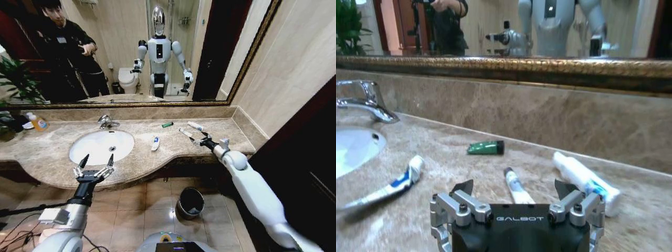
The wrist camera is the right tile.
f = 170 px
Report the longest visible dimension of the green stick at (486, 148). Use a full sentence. At its longest, the green stick at (486, 148) measures roughly 9.6 centimetres.
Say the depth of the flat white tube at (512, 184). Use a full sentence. The flat white tube at (512, 184) is at a depth of 33.0 centimetres.
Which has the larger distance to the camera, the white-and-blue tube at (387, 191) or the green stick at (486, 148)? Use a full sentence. Comparing the white-and-blue tube at (387, 191) with the green stick at (486, 148), the object at greater depth is the green stick.
